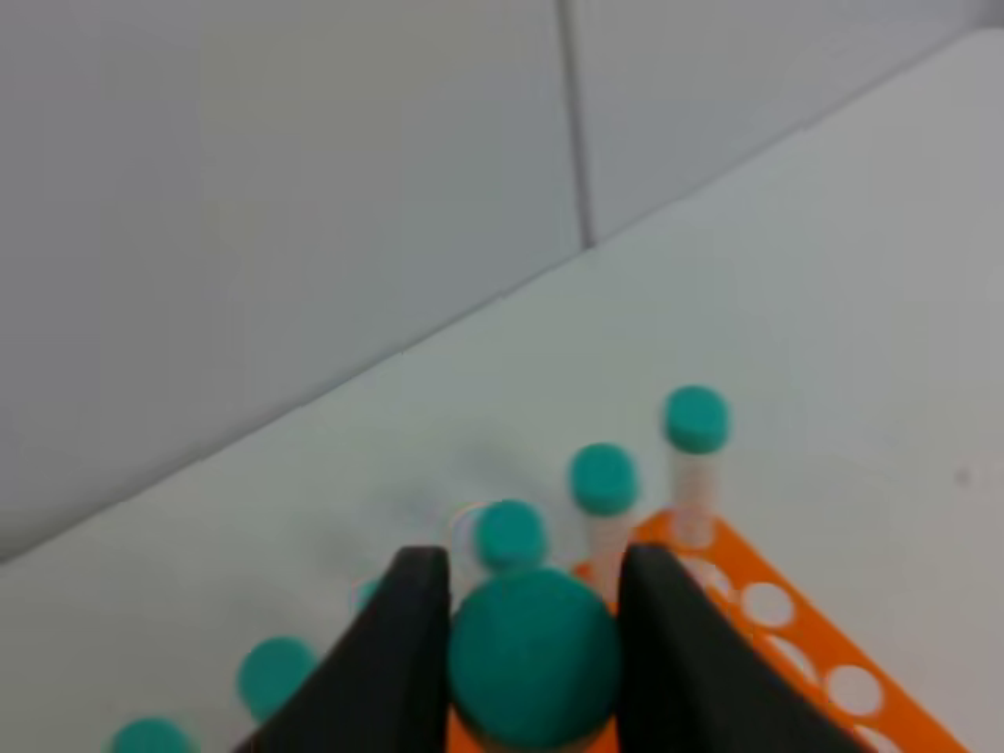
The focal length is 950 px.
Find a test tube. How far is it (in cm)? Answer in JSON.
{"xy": [534, 661], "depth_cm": 10.8}
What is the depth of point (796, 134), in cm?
60.0
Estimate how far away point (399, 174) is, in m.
0.431
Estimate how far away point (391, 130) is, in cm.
41.6
